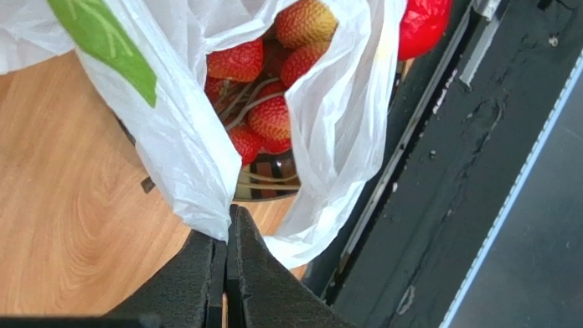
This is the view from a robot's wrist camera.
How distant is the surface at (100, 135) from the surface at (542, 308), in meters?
roughly 0.470 m
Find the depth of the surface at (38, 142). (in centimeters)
It's 33.1 cm away.
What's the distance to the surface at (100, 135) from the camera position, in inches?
The camera is 13.7 in from the surface at (100, 135).
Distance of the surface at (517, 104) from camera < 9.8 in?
Nope.
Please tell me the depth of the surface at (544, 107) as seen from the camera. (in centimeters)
About 51.7 cm from the camera.
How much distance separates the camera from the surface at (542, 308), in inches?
Looks like 22.7 in.
